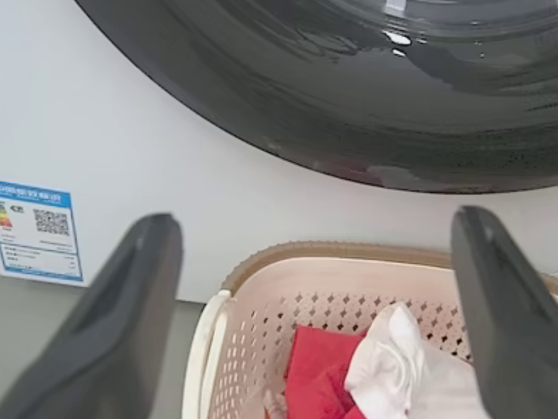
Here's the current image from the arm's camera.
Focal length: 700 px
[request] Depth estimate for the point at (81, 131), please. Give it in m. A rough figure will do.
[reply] 0.48 meters
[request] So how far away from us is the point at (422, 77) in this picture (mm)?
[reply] 412 millimeters
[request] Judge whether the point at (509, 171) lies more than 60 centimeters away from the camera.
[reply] no
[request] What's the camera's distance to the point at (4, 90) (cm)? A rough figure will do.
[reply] 47 centimeters
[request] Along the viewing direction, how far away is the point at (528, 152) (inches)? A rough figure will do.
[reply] 16 inches
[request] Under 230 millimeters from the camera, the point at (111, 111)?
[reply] no
